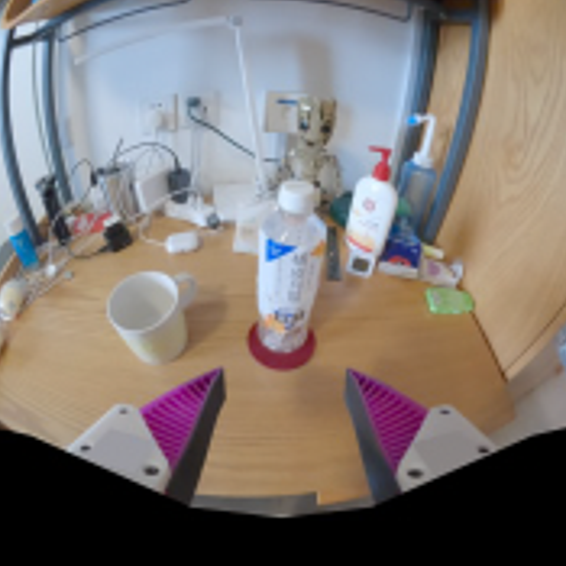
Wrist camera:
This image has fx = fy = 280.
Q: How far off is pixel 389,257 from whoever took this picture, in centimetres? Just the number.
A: 45.9
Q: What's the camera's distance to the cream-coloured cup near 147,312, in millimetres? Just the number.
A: 337
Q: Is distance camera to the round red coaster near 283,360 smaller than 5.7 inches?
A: no
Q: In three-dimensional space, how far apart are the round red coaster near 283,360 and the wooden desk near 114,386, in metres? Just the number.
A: 0.214
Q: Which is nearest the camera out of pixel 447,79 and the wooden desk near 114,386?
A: wooden desk near 114,386
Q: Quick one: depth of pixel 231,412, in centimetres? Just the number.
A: 28.5
